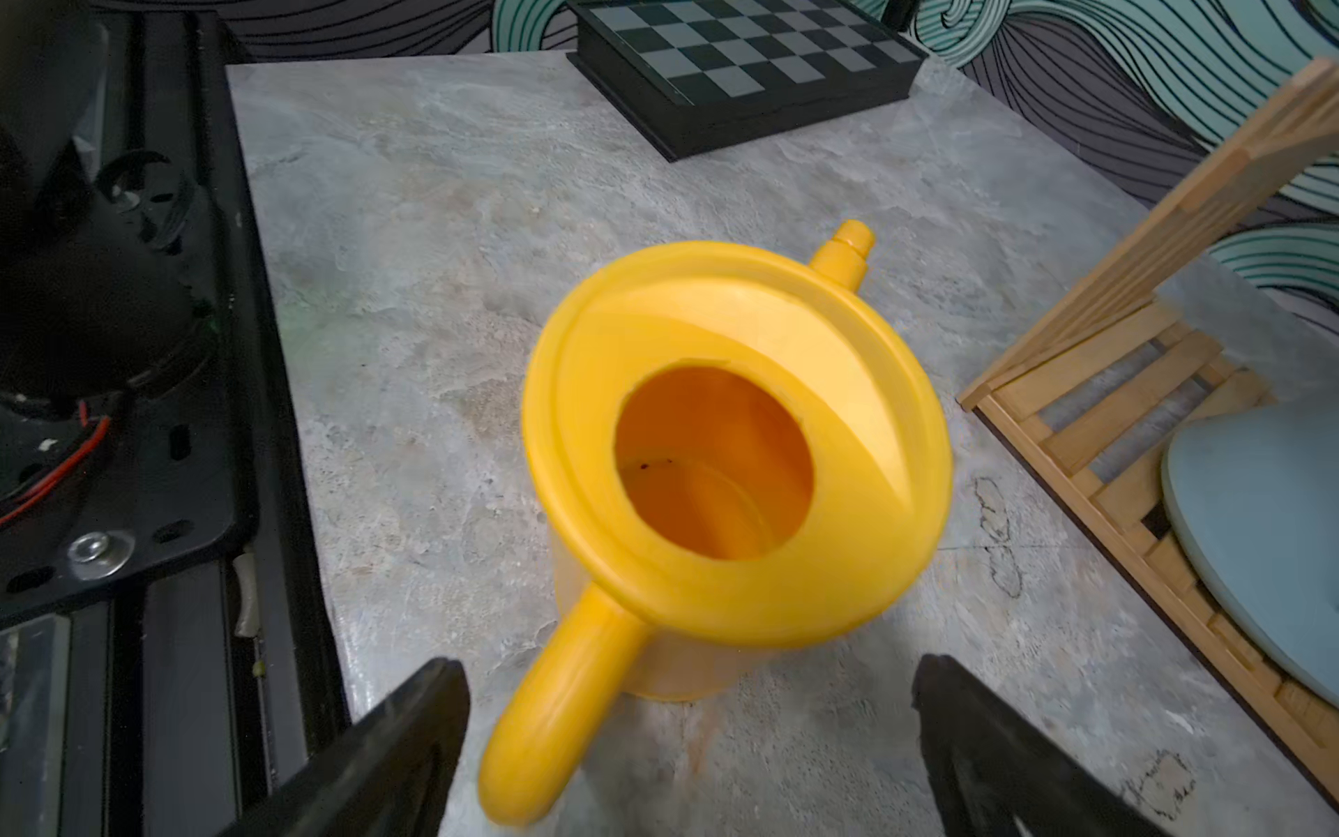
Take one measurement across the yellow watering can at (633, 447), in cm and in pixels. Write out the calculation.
Physical span ≈ 7.5 cm
Opposite edges: (553, 315), (761, 659)
Span in pixels = √((761 - 553)² + (659 - 315)²) = 402 px
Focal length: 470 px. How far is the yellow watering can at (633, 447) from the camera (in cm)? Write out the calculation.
Depth = focal length × physical span / span in pixels = 470 × 7.5 / 402 = 8.8 cm
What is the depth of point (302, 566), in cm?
17.2
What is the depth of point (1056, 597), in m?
0.22
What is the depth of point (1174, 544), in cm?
22.4
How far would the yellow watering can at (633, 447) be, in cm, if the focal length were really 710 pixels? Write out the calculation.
Depth = focal length × physical span / span in pixels = 710 × 7.5 / 402 = 13.2 cm
